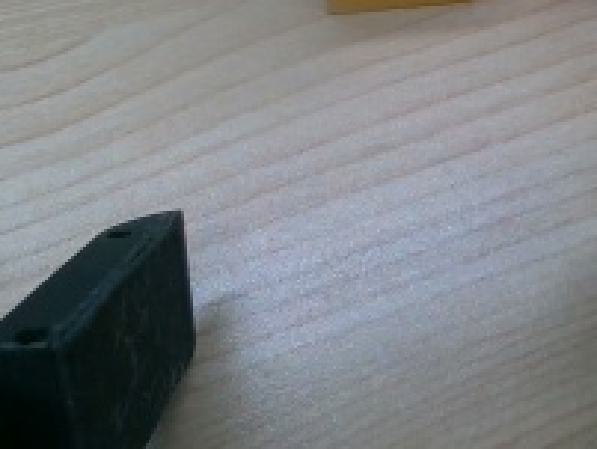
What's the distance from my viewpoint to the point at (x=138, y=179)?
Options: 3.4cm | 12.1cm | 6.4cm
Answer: 12.1cm
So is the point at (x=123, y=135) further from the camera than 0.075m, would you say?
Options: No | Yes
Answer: Yes
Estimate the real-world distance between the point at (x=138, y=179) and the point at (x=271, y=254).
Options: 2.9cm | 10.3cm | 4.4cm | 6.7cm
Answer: 2.9cm
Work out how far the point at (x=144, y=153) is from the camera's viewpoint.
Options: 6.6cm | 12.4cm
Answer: 12.4cm
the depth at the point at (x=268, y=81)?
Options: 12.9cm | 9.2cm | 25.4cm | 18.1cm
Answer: 12.9cm
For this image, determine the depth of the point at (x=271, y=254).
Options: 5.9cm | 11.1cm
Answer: 11.1cm
